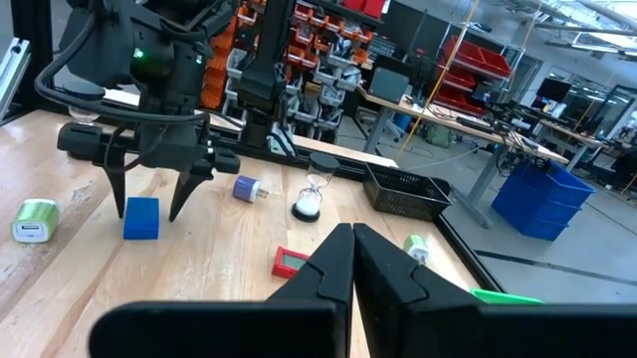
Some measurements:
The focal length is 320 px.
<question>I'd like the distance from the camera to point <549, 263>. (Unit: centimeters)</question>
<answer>257.3 centimeters</answer>
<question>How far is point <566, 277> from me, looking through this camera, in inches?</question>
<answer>95.5 inches</answer>
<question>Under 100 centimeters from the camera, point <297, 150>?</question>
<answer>Yes</answer>
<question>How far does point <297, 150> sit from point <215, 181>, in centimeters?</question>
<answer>20.6 centimeters</answer>
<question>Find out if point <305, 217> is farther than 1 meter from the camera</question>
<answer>No</answer>
